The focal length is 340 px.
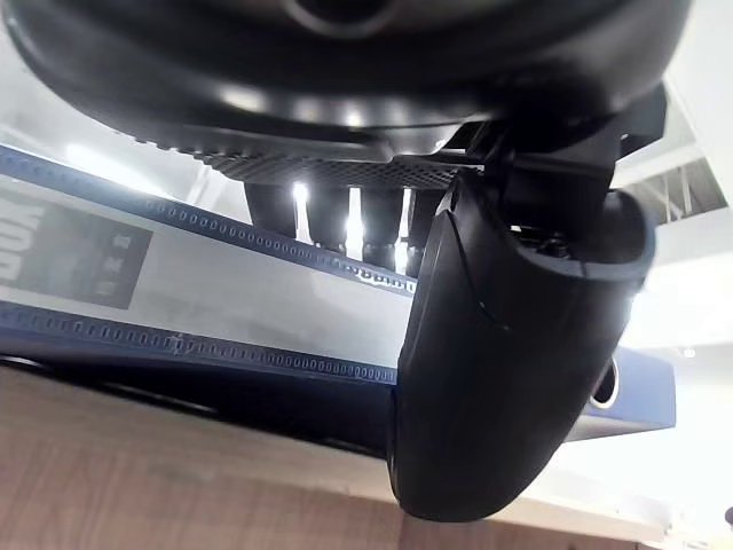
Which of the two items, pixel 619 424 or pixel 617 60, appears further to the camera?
pixel 619 424

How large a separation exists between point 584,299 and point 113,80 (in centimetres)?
6.8

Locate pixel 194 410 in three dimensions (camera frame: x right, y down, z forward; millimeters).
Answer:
(-64, 40, 118)

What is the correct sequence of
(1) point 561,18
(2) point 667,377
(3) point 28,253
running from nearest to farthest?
(1) point 561,18 < (3) point 28,253 < (2) point 667,377

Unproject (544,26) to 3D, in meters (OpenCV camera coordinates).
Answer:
(0.018, -0.029, 0.037)

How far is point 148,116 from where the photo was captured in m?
0.050

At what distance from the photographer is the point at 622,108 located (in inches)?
1.92

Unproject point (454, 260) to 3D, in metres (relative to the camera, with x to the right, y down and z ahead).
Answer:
(0.012, -0.005, 0.055)

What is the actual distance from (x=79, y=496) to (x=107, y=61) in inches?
5.95

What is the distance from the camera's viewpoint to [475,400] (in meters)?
0.063

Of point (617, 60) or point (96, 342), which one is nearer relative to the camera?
point (617, 60)

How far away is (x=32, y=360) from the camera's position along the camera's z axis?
9.5 centimetres

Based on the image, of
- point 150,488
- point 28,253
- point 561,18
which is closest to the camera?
point 561,18

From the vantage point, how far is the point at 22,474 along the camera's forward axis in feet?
0.384

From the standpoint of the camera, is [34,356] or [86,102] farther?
[34,356]

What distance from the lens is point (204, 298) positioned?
0.089m

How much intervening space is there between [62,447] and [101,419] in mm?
17

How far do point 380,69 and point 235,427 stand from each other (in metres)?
0.122

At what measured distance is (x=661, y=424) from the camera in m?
0.166

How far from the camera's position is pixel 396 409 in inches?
3.47

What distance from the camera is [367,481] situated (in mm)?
147

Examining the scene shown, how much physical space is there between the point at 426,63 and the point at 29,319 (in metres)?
0.099

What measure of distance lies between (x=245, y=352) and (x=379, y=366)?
1.53 inches
